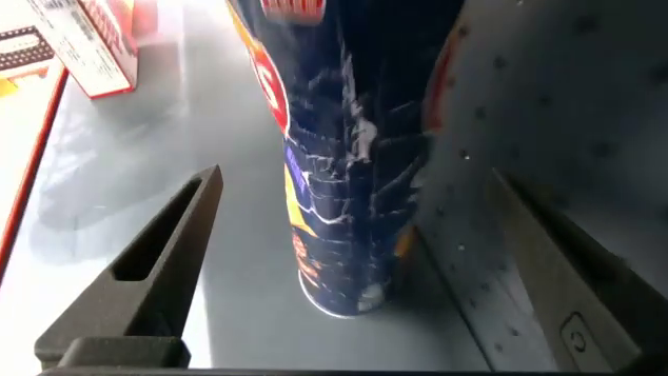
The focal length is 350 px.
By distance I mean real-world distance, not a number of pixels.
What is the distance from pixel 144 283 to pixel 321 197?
0.196ft

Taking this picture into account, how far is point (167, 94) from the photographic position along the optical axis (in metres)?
0.370

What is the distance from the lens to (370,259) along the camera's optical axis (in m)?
0.153

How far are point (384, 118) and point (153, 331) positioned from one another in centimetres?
7.4

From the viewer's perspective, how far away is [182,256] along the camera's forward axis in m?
0.090

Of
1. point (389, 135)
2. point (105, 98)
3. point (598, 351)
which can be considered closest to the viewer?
point (598, 351)

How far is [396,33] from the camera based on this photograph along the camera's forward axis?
7.4cm

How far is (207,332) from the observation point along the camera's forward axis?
225mm

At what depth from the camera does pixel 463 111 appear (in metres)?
0.160

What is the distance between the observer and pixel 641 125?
92mm

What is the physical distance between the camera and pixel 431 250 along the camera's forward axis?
9.31 inches

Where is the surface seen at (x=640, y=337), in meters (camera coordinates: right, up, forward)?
(0.057, -0.028, 0.064)

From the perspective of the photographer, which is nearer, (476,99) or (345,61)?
(345,61)

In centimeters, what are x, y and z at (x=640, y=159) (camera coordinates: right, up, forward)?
(8.3, 0.8, 9.4)

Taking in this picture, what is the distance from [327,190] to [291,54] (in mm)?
48

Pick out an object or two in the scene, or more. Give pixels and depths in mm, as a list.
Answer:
- can (345, 178): 110 mm

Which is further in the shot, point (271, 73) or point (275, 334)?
point (275, 334)

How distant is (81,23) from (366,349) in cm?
36.8
